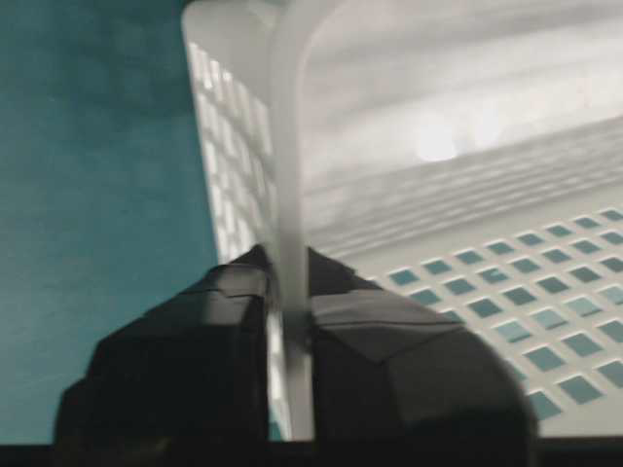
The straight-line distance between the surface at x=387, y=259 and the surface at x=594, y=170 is 12.0 centimeters.
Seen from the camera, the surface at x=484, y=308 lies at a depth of 23.1 centimeters.
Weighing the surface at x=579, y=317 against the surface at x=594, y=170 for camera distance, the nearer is the surface at x=579, y=317.
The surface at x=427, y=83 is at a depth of 24.8 centimeters.
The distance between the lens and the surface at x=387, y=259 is 26.1 centimeters.
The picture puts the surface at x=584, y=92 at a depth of 28.2 centimeters.
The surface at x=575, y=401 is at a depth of 19.4 centimeters.
